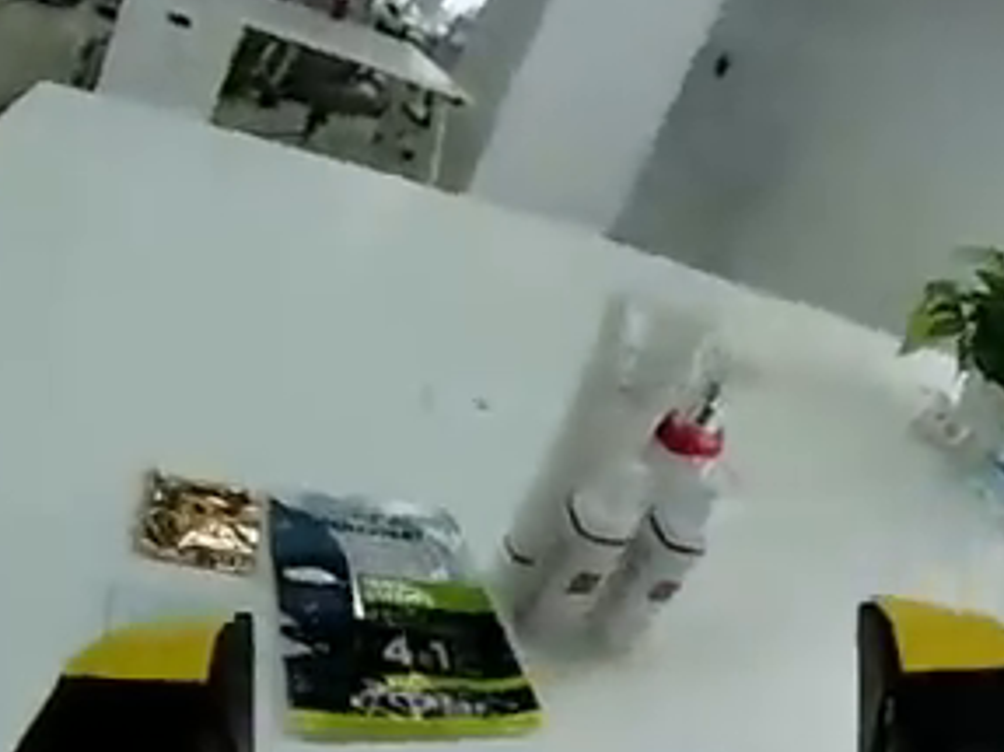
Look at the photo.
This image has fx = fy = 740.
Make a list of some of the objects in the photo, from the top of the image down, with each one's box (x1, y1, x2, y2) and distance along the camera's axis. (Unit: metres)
white bottle: [493, 297, 661, 616], 0.342 m
white bottle: [591, 388, 724, 651], 0.351 m
gold foil packet: [133, 472, 266, 574], 0.332 m

